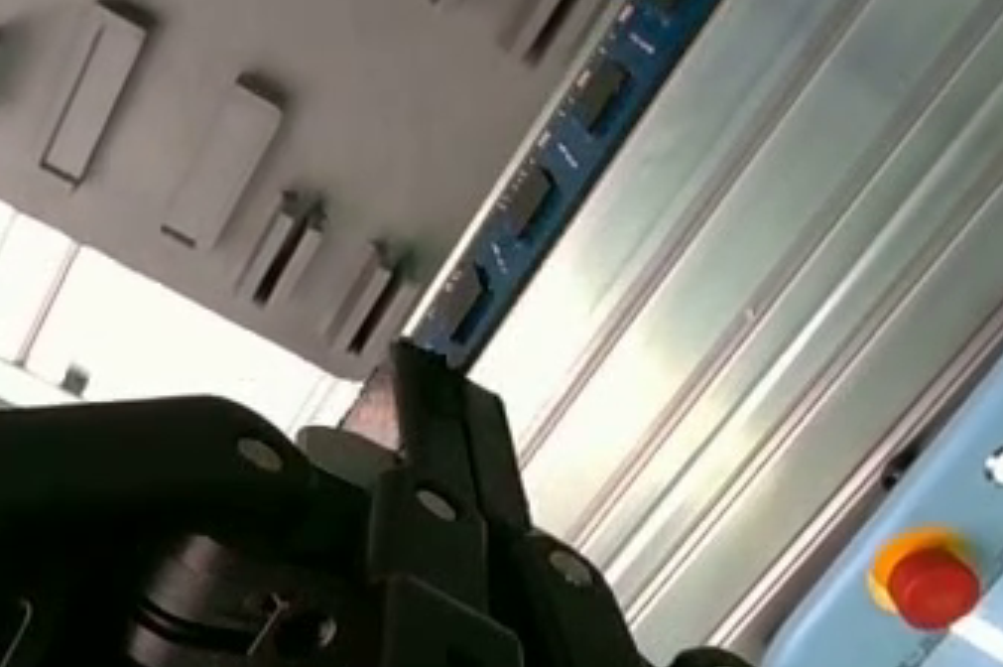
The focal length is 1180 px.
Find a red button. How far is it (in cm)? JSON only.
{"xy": [930, 582], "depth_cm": 41.4}
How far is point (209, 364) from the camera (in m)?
0.43
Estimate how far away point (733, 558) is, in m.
0.47
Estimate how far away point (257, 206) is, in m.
0.39
